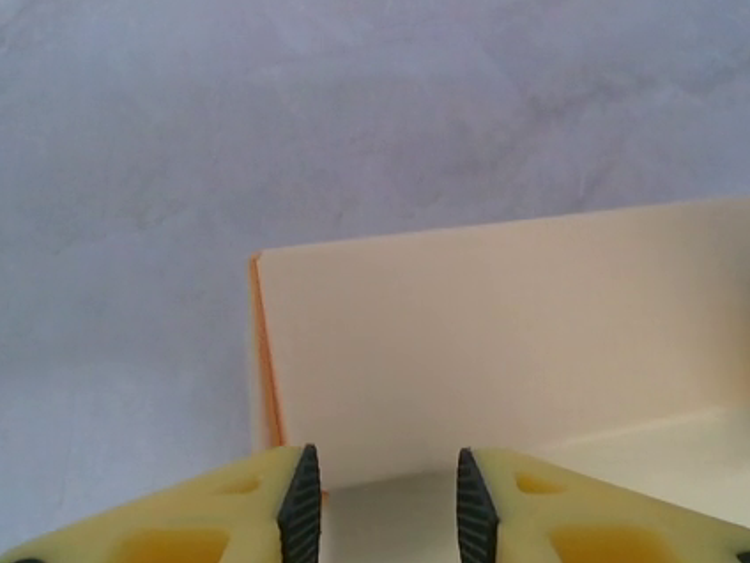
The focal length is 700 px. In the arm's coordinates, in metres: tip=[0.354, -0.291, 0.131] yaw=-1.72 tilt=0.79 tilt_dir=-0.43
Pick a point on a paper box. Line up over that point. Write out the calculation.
Paper box: pixel (535, 326)
Where the gripper would land: (372, 481)
Offset right in the picture ≈ 0.030 m
Offset up in the picture ≈ 0.024 m
Picture right, in the arm's axes = (cos(yaw), sin(yaw)) = (cos(-1.72), sin(-1.72)) = (-0.149, -0.989)
Picture up, in the arm's axes = (-sin(yaw), cos(yaw)) = (0.989, -0.149)
Move = offset right × picture right + offset up × picture up = 0.030 × (-0.149, -0.989) + 0.024 × (0.989, -0.149) = (0.019, -0.033) m
New position = tip + move = (0.354, -0.291) + (0.019, -0.033) = (0.373, -0.324) m
Length of the move = √(0.019² + (-0.033)²) = 0.038 m
Lined up before moving (within 0.02 m)? 0.038 ≥ 0.02, so no
